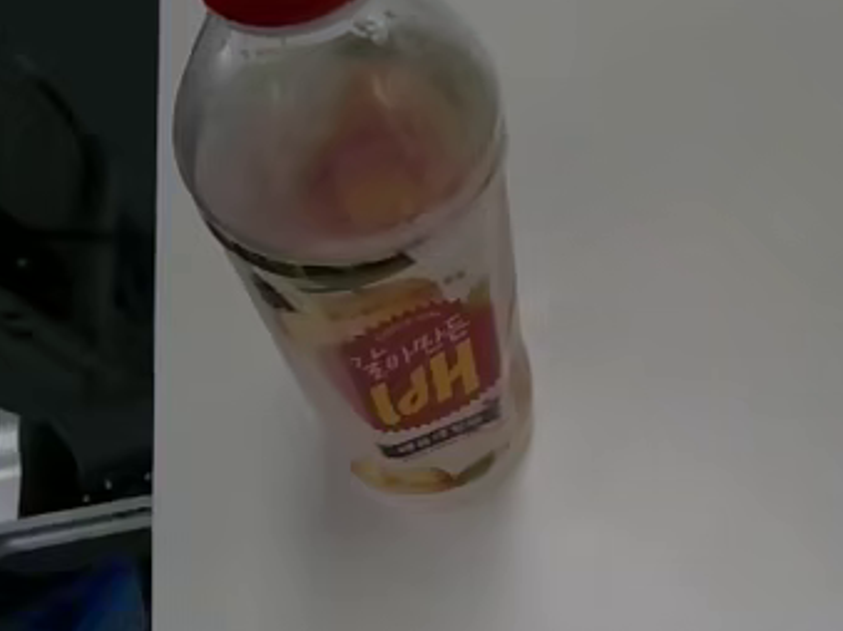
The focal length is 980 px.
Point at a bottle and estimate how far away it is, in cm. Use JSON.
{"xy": [359, 162], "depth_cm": 17.8}
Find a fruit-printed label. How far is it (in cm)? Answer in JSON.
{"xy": [428, 368], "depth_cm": 23.7}
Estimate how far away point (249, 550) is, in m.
0.298
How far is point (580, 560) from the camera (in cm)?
29.7
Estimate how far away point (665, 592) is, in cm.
29.1
